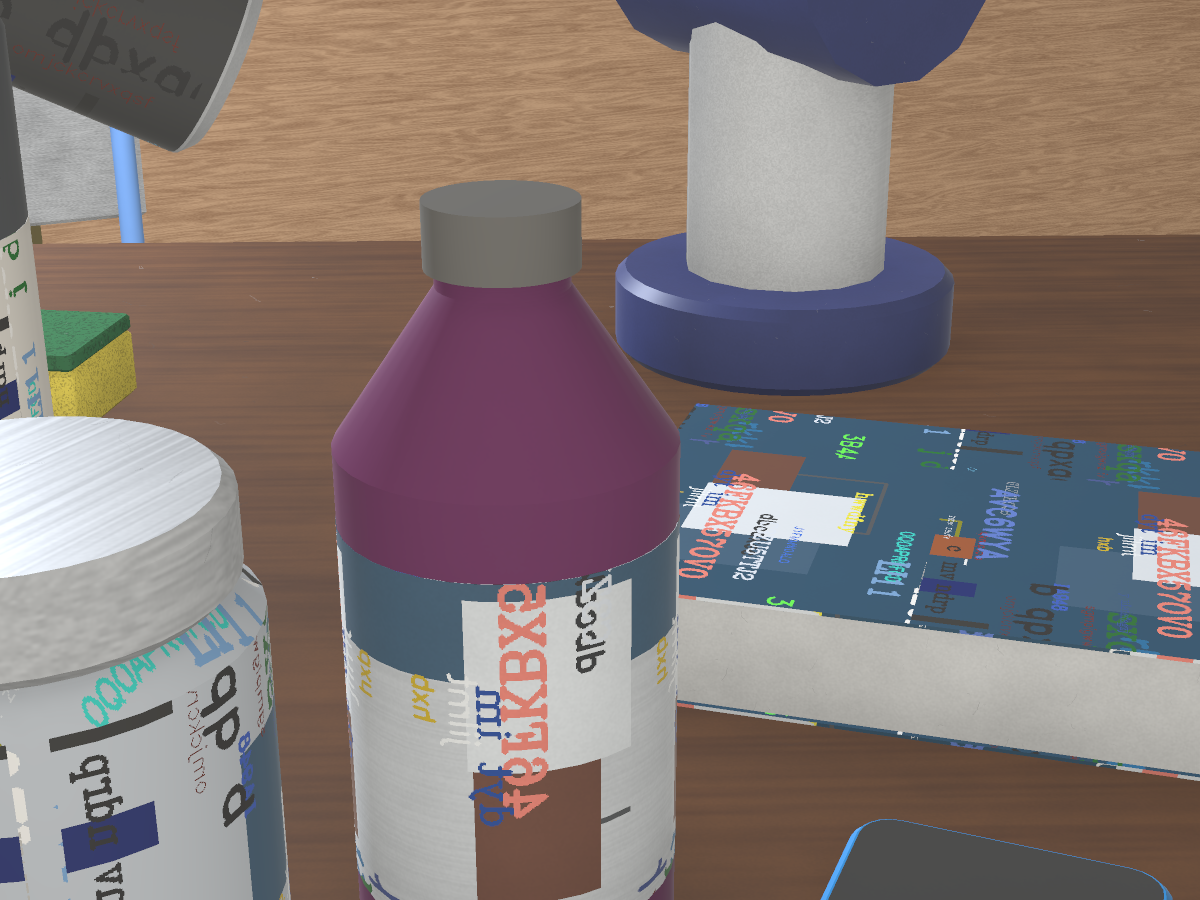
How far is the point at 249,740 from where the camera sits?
0.24 metres

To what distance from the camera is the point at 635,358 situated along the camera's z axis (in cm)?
71.8

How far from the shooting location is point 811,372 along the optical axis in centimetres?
68.0

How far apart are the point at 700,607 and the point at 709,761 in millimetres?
40

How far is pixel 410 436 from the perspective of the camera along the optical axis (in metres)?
0.32

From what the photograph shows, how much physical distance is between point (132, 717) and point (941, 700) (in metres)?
0.27

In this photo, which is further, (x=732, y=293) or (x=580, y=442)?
(x=732, y=293)

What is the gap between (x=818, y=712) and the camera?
1.483 feet

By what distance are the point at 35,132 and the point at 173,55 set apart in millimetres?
1722

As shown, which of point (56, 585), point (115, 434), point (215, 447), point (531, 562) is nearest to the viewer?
point (56, 585)

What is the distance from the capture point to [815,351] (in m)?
0.68

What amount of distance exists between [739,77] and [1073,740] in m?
0.33

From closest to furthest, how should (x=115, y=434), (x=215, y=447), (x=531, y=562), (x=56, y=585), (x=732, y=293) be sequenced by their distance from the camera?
(x=56, y=585)
(x=115, y=434)
(x=531, y=562)
(x=215, y=447)
(x=732, y=293)

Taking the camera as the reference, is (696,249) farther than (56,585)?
Yes

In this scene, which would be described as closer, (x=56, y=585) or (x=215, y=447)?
(x=56, y=585)

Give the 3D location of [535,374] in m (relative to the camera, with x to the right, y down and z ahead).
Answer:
(-0.012, -0.014, 0.317)

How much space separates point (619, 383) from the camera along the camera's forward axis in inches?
12.91

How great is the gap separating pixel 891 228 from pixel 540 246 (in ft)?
12.43

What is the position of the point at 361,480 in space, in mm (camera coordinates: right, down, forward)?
(-44, 6, 322)

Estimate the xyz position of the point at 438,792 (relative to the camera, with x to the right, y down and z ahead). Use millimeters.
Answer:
(-31, 65, 335)

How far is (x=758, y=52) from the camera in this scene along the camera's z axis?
2.189 feet

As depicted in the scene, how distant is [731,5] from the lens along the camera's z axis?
0.66 m

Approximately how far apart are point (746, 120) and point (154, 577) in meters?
0.49
